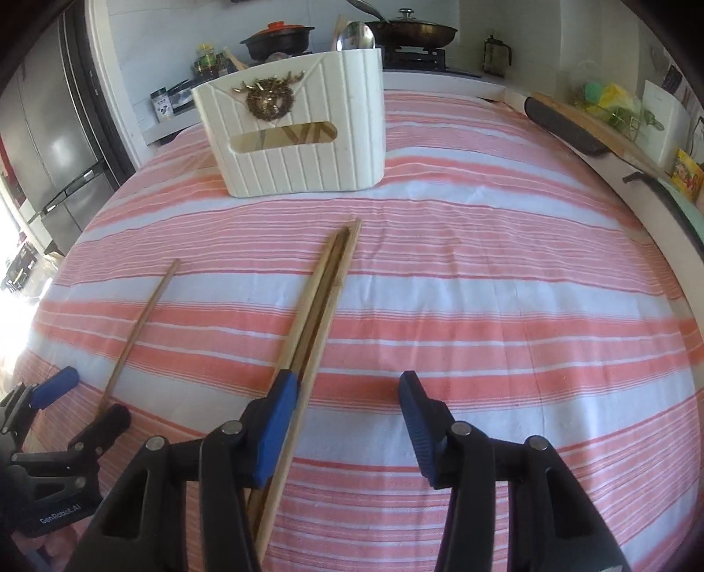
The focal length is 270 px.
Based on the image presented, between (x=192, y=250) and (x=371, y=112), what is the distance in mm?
183

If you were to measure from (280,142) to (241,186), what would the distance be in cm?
6.2

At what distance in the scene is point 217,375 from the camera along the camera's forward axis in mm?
133

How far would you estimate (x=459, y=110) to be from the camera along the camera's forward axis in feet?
1.233

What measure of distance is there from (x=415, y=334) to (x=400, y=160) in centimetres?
19.6

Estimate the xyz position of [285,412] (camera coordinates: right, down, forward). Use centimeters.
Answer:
(-2.4, 4.2, 9.7)

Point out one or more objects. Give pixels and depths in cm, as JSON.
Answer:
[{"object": "white ribbed utensil holder", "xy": [299, 131], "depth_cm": 18.1}, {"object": "single chopstick", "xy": [141, 325], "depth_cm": 15.9}]

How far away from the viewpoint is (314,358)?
0.441ft

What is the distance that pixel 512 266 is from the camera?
159 mm

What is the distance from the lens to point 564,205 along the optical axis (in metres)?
0.196

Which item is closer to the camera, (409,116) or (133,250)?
(133,250)

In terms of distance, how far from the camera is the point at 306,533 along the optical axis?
8.5 centimetres

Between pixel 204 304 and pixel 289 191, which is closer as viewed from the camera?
pixel 204 304

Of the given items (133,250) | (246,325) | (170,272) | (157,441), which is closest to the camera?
(157,441)

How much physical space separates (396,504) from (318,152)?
235 mm

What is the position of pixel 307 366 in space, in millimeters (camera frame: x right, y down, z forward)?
(-20, 31, 132)

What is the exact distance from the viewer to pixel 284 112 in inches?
6.39

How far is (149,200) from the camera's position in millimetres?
280
